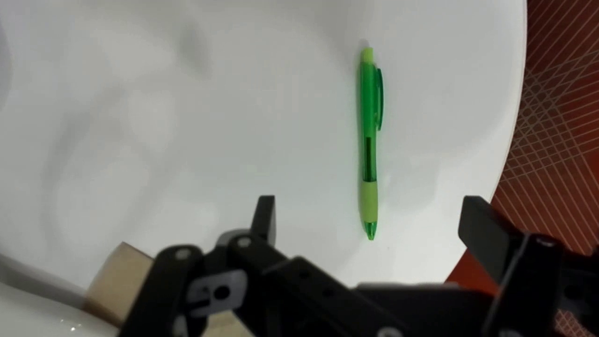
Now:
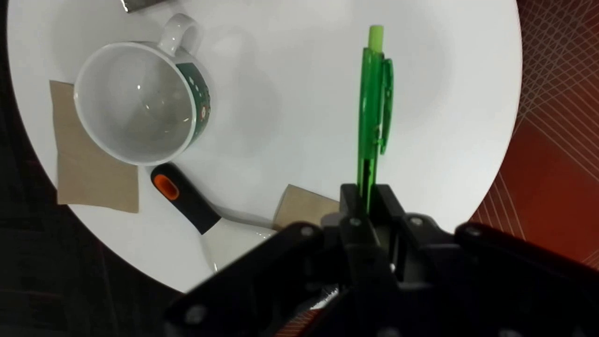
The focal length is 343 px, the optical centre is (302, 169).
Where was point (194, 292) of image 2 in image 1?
on the gripper
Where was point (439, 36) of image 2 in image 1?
[406, 77]
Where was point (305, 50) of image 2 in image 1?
[188, 36]
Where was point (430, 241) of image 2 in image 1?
on the gripper
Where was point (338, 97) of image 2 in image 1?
[230, 128]
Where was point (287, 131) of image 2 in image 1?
[136, 161]
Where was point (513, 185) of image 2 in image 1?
hidden
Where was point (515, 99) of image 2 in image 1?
[487, 196]
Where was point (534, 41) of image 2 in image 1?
hidden
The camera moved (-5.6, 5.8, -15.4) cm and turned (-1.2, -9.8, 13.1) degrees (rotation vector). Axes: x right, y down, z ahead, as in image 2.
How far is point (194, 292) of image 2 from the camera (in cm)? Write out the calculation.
Same point in image 1: it moves with the camera, so can't triangulate
Depth by eye ≈ 9.2 cm
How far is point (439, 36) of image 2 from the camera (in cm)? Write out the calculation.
Same point in image 1: (406, 77)
Lens distortion: small
Corrected for the turn = (406, 77) rotated by (1.2, 9.8, -13.1) degrees = (448, 33)
Parallax in x = 448 - 439 = 9 px, too small to triangulate
Depth by eye ≈ 36.9 cm
